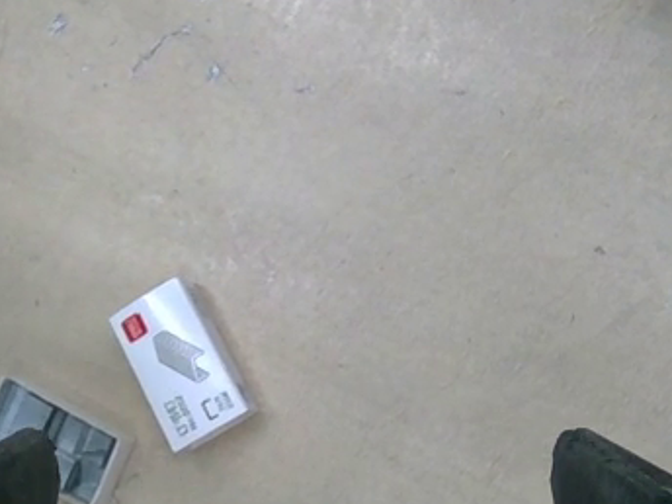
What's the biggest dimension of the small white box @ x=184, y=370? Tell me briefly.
2.2 inches or so.

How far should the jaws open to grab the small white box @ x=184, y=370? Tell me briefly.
Somewhere near 1.2 inches.

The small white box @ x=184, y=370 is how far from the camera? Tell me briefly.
Estimated at 11.6 inches.

